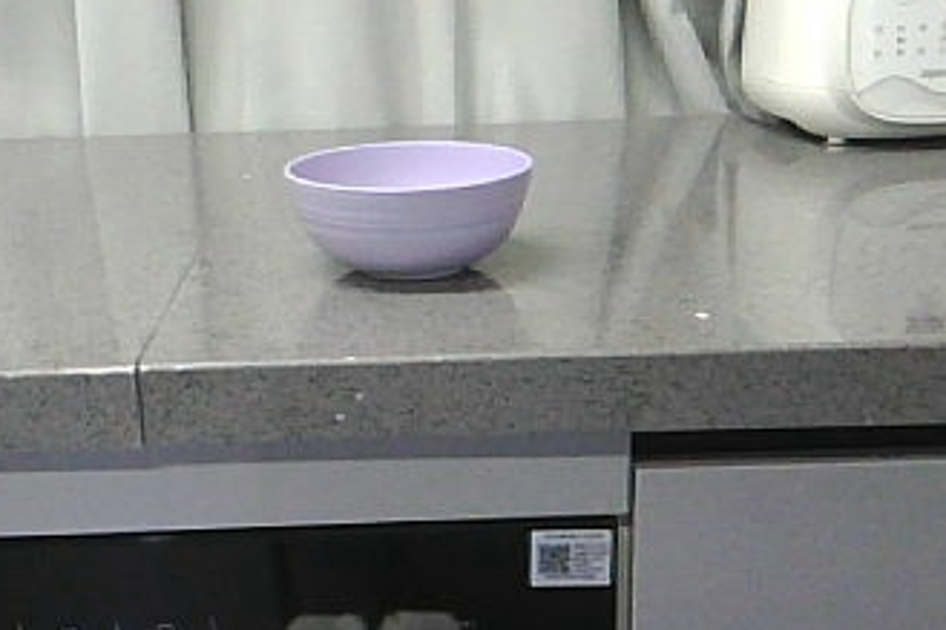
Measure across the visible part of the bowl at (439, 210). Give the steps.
True span ≈ 11.5 cm
Edge pixels: (297, 210), (519, 210)
Apparent span = 519 - 297 = 222 px
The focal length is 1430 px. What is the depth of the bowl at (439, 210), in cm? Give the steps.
Depth = focal length · true span / apparent span = 1430 · 11.5 / 222 = 74.1 cm
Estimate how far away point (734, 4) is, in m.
1.24
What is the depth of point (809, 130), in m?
1.10
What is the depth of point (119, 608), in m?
0.71
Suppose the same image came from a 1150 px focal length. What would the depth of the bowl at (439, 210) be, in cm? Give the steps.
Depth = focal length · true span / apparent span = 1150 · 11.5 / 222 = 59.6 cm
